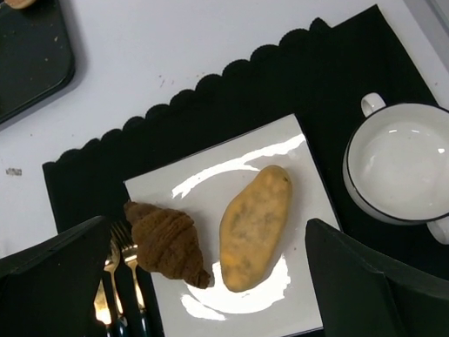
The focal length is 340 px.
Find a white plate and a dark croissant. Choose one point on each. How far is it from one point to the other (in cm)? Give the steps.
White plate: at (208, 321), depth ≈ 35.6 cm
Dark croissant: at (164, 232), depth ≈ 34.8 cm
Offset in the image plane ≈ 10.4 cm
Depth offset = 35.6 − 34.8 = 0.8 cm
Distance = √(offset in the image plane² + depth offset²) = √(10.4² + 0.8²) = 10.4 cm
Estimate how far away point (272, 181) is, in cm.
32.3
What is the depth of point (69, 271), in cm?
10.9
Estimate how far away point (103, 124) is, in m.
0.460
